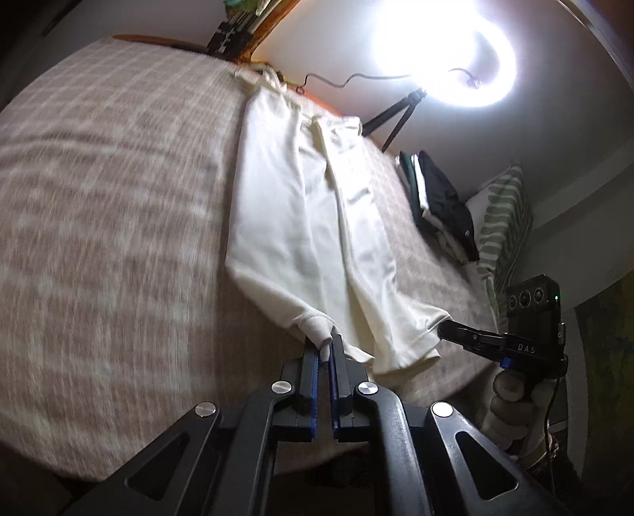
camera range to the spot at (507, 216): 0.679m.
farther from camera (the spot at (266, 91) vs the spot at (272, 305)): The spot at (266, 91).
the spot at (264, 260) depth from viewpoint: 0.144m.
